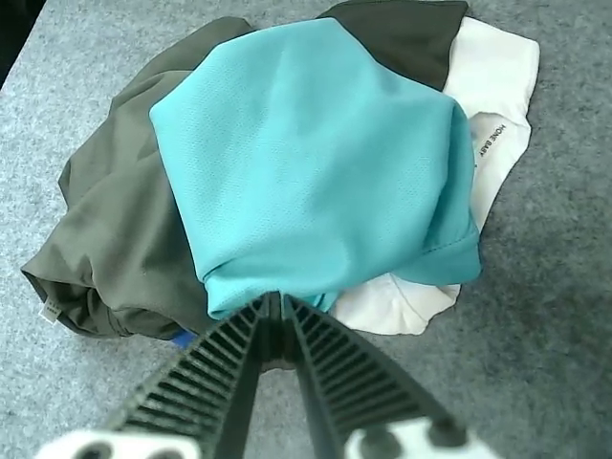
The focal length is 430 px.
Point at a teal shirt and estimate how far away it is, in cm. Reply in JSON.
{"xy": [319, 167], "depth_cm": 19.8}
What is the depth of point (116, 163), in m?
0.284
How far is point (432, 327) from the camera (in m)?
0.262
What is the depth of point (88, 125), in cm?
37.4
